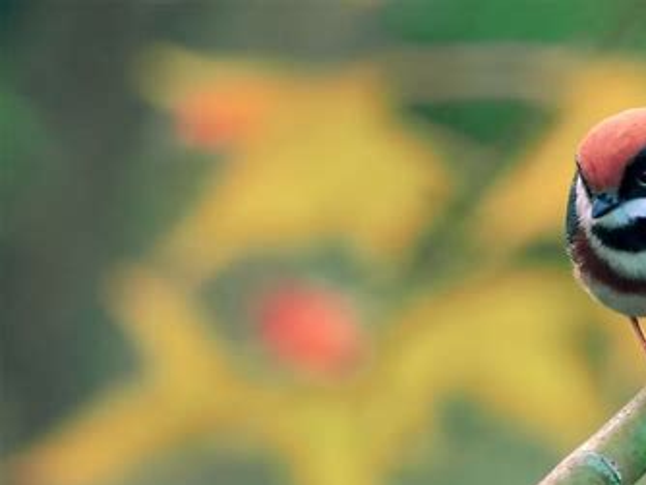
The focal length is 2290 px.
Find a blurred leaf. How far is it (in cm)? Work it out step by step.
Pixel: (323, 414)
Opposite edges: (16, 455), (579, 362)
Span in pixels = √((579 − 16)² + (455 − 362)²) = 571 px
Physical span ≈ 12.9 cm
Depth = focal length × physical span / span in pixels = 2290 × 12.9 / 571 = 51.7 cm
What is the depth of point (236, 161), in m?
0.541
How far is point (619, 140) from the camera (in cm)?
41.7
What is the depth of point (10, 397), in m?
0.661
